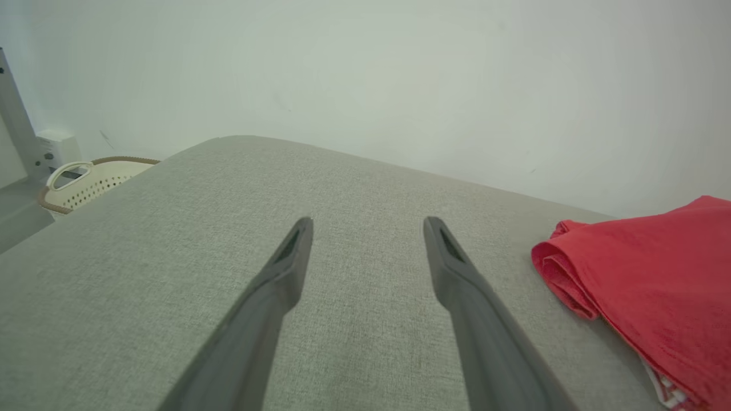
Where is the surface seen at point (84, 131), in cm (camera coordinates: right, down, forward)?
(-68.6, -16.8, 65.1)

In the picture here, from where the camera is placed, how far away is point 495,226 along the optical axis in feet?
1.023

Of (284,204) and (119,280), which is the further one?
(284,204)

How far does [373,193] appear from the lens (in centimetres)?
32.8

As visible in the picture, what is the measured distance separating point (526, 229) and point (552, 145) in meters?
0.332

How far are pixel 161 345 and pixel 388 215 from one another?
0.208 m

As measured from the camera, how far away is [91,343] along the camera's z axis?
0.153 meters

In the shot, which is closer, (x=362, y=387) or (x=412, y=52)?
(x=362, y=387)

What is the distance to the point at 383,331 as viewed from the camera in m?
0.184

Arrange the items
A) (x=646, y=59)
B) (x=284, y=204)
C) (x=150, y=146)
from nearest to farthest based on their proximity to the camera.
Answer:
(x=284, y=204) < (x=646, y=59) < (x=150, y=146)

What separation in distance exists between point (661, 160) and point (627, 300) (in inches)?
21.08

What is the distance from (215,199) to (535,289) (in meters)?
0.309

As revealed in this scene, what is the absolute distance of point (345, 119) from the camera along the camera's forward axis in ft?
1.879

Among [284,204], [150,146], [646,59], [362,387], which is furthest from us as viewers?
[150,146]

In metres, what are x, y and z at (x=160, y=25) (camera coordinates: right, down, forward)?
(-0.402, -0.343, 0.527)

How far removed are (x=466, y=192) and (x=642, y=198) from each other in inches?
19.75

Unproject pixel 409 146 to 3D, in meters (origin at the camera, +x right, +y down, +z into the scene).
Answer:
(0.097, -0.110, 0.583)

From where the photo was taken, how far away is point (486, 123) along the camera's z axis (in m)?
0.545

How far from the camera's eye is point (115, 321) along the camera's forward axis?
16.6 cm

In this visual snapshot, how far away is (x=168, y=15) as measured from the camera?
0.517 meters

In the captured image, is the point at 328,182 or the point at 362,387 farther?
the point at 328,182

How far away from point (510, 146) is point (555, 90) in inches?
4.95

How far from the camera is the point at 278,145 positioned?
42.7 cm
